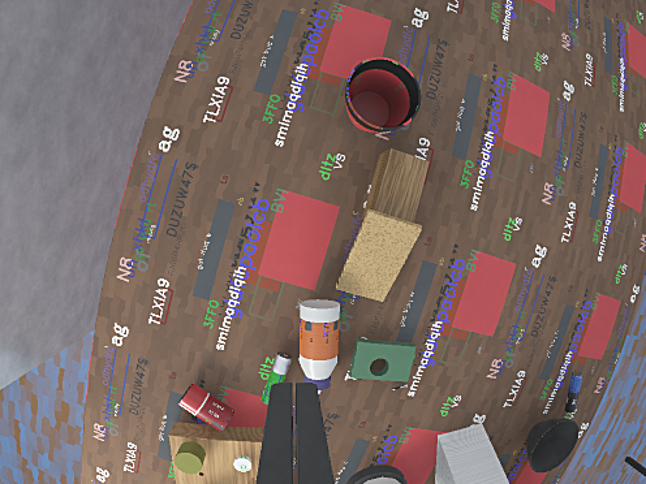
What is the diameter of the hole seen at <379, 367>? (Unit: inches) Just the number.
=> 0.9
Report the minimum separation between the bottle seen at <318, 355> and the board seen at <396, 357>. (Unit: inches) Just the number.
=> 0.9
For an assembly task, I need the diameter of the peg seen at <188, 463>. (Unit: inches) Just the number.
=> 1.3
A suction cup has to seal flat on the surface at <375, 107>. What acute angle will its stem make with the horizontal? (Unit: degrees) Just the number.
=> 90
